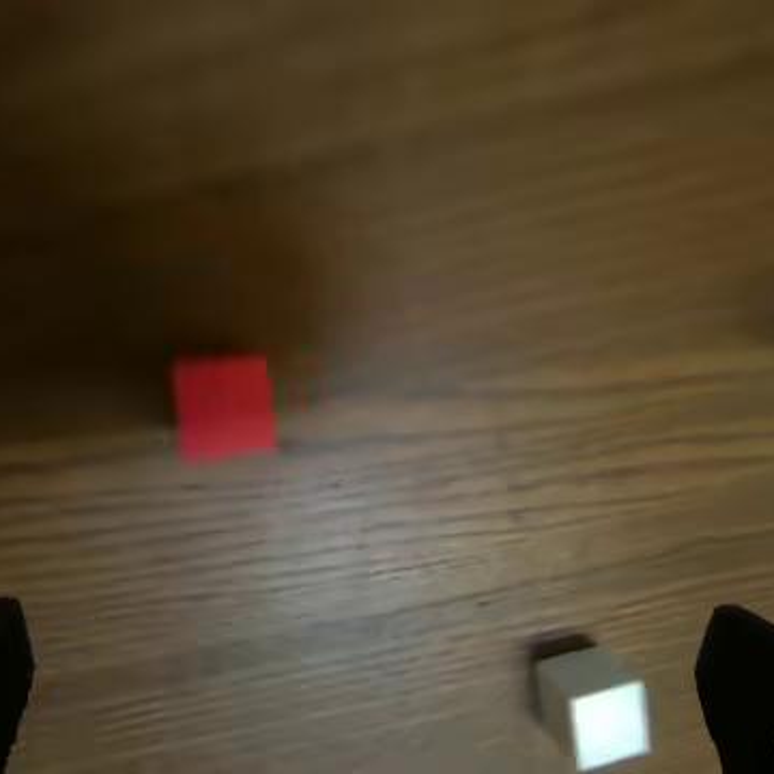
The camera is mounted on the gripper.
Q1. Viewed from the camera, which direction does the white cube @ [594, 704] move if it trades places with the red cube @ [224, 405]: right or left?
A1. left

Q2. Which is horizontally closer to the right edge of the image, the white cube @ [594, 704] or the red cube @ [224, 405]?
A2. the white cube

